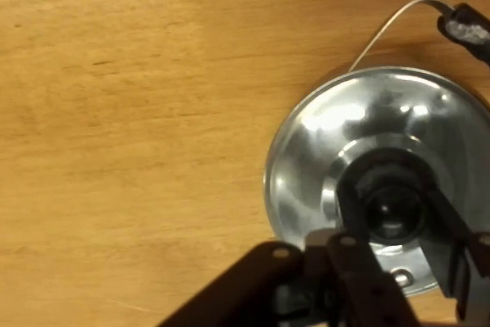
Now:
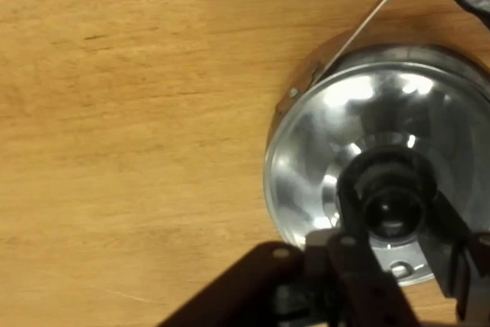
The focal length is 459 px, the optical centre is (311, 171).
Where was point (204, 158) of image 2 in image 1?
[202, 175]
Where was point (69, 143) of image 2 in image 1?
[77, 159]
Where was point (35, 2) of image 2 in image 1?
[49, 30]
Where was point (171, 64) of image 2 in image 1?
[172, 87]
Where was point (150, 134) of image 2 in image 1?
[152, 152]
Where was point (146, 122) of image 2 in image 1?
[148, 141]
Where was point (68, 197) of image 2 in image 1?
[74, 210]
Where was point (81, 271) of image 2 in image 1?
[84, 281]
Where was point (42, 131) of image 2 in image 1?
[52, 148]
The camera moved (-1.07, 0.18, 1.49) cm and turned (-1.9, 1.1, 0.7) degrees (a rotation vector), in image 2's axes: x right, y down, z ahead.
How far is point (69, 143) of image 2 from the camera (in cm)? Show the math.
In image 1: (77, 159)
Lens distortion: small
Corrected for the turn = (77, 159) rotated by (1.9, -1.1, -0.7) degrees = (65, 147)
Shift in x = 65 - 69 = -4 px, too small to triangulate
Estimated depth ≈ 26.1 cm
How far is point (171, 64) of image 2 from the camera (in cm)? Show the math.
In image 1: (172, 87)
Lens distortion: small
Corrected for the turn = (172, 87) rotated by (1.9, -1.1, -0.7) degrees = (160, 72)
Shift in x = 160 - 171 = -11 px
Pixels from centre = 160 - 311 = -151 px
Depth = (focal length · move right - pixels from centre · move ahead) / shift = (459 · (-1.07) - (-151) · 1.49) / (-11) = (-491.13 - (-224.99)) / (-11) = -266.14 / (-11) = 24.2 cm
